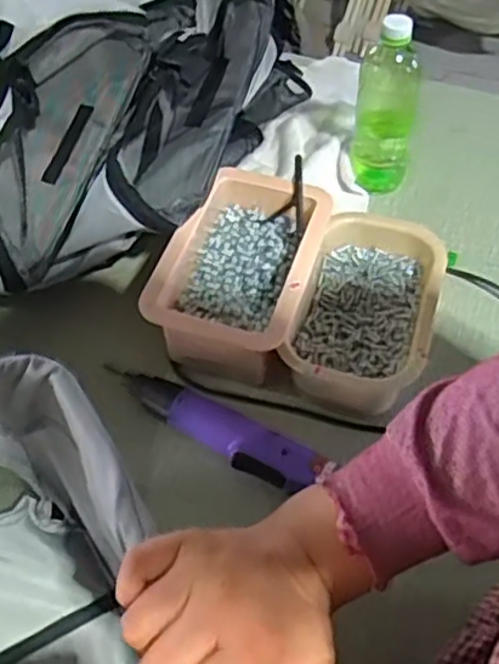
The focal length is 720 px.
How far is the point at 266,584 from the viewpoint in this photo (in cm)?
37.6

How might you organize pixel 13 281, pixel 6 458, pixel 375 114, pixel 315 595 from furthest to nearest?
pixel 375 114 → pixel 13 281 → pixel 6 458 → pixel 315 595

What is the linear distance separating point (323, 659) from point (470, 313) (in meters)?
0.475

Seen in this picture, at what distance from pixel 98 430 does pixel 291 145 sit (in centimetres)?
57.1

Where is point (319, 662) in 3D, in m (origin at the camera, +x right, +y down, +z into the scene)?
(0.034, 0.160, 0.369)

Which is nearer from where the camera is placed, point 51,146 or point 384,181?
point 51,146

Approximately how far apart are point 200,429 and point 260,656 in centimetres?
32.0

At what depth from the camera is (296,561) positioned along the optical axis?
15.66 inches

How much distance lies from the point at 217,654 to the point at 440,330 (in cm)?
47.7

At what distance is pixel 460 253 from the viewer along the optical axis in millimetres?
800

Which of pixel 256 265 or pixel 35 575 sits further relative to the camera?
pixel 256 265

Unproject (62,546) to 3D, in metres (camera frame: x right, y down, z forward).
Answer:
(-0.155, 0.176, 0.604)

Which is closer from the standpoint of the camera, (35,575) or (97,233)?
(35,575)

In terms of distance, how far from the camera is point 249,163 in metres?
0.886

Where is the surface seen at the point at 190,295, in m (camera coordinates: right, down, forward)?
(-0.059, -0.037, 0.715)

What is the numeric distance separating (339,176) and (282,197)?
155 millimetres

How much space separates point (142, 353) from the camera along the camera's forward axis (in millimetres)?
731

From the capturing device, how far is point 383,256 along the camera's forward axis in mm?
747

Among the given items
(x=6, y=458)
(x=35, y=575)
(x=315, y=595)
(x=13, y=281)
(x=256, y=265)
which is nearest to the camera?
(x=315, y=595)

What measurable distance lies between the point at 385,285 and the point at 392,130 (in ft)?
0.657

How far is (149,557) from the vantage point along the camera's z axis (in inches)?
14.82

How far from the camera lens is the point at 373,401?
659 millimetres

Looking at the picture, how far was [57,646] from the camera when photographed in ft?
1.835
